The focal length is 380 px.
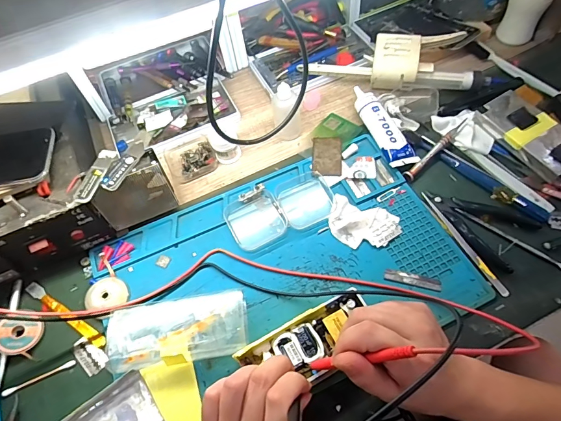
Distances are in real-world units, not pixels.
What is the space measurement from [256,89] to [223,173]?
0.523ft

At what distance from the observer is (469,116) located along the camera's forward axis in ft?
1.61

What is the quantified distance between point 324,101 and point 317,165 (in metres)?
0.13

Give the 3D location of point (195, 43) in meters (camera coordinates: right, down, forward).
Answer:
(-0.142, -0.279, 0.630)

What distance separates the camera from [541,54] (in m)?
0.56

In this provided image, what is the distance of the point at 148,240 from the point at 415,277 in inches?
11.99

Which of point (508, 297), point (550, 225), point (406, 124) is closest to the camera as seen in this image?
point (508, 297)

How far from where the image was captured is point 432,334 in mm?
283

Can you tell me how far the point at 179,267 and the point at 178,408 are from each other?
0.470ft

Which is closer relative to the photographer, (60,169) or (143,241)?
(60,169)

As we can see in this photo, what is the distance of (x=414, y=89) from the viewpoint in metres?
0.54

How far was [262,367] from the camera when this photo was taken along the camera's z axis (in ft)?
0.95

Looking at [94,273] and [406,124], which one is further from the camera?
[406,124]

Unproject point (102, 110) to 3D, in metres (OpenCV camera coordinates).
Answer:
(-0.257, -0.145, 0.544)

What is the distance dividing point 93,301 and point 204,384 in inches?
5.87

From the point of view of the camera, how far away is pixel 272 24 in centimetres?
60.1

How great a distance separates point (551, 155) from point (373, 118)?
0.677ft

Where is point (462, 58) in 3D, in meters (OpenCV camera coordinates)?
(0.282, -0.236, 0.584)

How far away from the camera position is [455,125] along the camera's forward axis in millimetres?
486

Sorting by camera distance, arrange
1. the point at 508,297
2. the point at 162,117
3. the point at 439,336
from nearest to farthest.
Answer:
the point at 439,336
the point at 508,297
the point at 162,117

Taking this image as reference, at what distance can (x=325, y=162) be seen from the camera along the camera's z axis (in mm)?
476

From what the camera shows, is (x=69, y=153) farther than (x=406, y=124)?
No

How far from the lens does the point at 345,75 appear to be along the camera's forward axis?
1.777 ft
